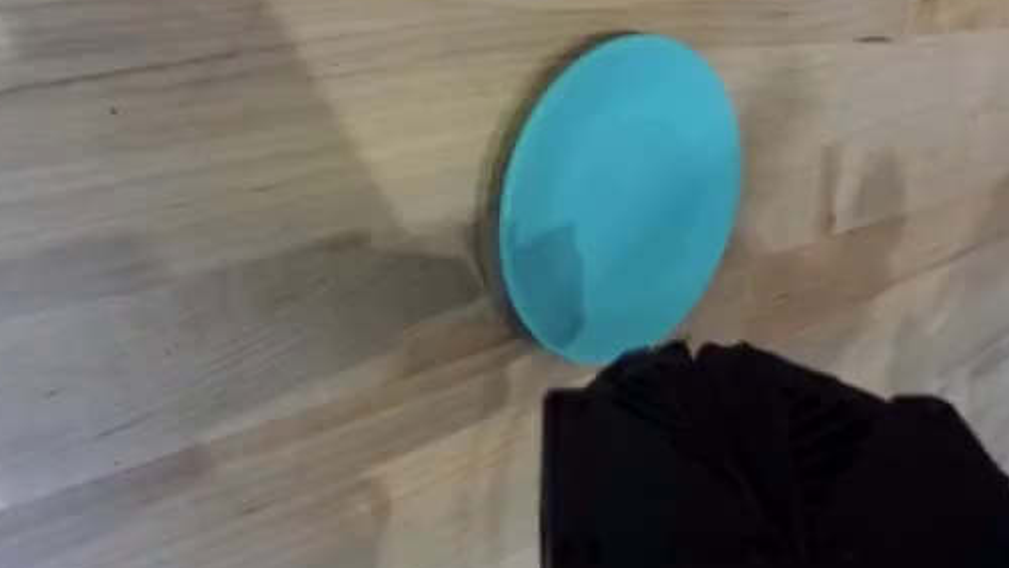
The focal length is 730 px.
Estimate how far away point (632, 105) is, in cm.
24.6
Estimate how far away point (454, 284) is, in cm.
23.0
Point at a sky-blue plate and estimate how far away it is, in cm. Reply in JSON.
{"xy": [622, 175], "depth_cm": 25.4}
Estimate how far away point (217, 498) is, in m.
0.20
